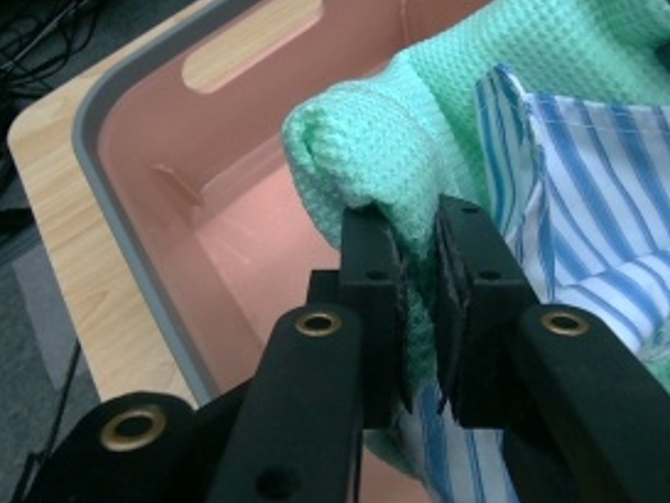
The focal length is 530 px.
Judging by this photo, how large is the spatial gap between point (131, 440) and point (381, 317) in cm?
3.8

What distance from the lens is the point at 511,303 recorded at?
7.8 centimetres

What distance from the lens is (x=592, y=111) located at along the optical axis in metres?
0.112

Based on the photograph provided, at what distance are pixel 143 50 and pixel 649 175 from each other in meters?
0.218

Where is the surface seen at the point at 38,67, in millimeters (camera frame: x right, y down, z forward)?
(-847, -528, 1569)

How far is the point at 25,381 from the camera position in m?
1.078

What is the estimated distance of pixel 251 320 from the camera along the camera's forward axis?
266 millimetres

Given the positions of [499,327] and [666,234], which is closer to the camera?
[499,327]

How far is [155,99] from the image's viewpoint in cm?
26.0

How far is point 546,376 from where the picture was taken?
0.064 metres

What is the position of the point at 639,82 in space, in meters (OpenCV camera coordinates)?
(0.069, -0.038, 0.114)

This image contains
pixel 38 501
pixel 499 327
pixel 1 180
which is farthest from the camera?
pixel 1 180

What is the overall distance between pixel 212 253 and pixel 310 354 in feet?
0.753

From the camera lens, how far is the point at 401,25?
29.8cm

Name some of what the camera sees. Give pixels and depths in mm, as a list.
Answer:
- green waffle-weave cloth (590, 40): 119 mm
- blue-striped cloth (649, 214): 116 mm

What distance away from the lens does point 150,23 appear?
153.4 centimetres

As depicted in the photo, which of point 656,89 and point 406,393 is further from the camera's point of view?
point 656,89
